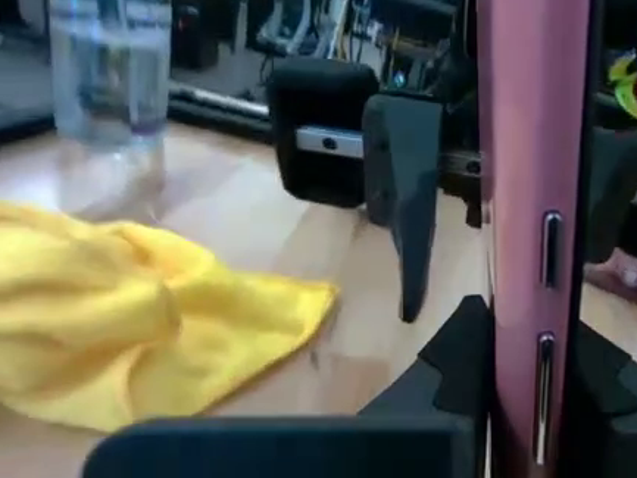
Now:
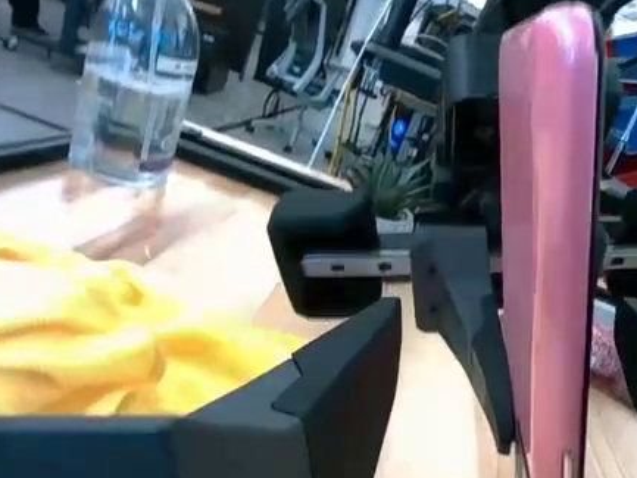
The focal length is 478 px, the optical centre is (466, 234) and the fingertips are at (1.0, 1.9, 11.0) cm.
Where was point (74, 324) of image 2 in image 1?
[70, 283]
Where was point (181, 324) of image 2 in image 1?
[192, 276]
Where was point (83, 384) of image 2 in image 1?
[92, 344]
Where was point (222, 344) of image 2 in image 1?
[240, 294]
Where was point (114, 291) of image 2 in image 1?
[113, 248]
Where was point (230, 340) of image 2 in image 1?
[248, 289]
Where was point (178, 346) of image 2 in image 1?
[193, 298]
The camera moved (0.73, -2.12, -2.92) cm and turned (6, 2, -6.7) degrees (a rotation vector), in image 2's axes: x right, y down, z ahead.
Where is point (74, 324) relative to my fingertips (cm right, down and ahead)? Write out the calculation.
Match in image 1: (70, 283)
Lens distortion: small
Without the rotation = (70, 283) rotated by (-6, -2, 6.7) degrees = (30, 287)
Parallax in x = 30 - 74 = -44 px
Pixels from centre = 30 - 466 = -436 px
Depth = (focal length · move right - pixels from centre · move ahead) / parallax = (478 · 0.73 - (-436) · (-2.92)) / (-44) = (348.94 - 1273.12) / (-44) = -924.18 / (-44) = 21.0 cm
Right of the camera ≈ -17.5 cm
Down from the camera ≈ 4.0 cm
Offset = (right, down, depth) - fingertips = (-17.5, 4.0, 21.0) - (1.0, 1.9, 11.0) = (-18.5, 2.1, 10.0) cm
Between the fingers? no
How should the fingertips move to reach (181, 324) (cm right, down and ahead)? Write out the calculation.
Match in image 1: (192, 276)
Lens distortion: small
Without the rotation = (192, 276) rotated by (-6, -2, 6.7) degrees = (160, 294)
Parallax in y = 294 - 324 = -30 px
Pixels from centre = 294 - 234 = 60 px
Depth = (focal length · move down - pixels from centre · move ahead) / parallax = (478 · (-2.12) - 60 · (-2.92)) / (-30) = (-1013.36 - (-175.2)) / (-30) = -838.16 / (-30) = 27.9 cm
Right of the camera = (x - centre x) · depth / focal length = (181 - 466) · 27.9 / 478 = -16.6 cm
Down from the camera = (y - centre y) · depth / focal length = (324 - 234) · 27.9 / 478 = 5.3 cm
Offset = (right, down, depth) - fingertips = (-16.6, 5.3, 27.9) - (1.0, 1.9, 11.0) = (-17.6, 3.4, 16.9) cm
Between the fingers? no
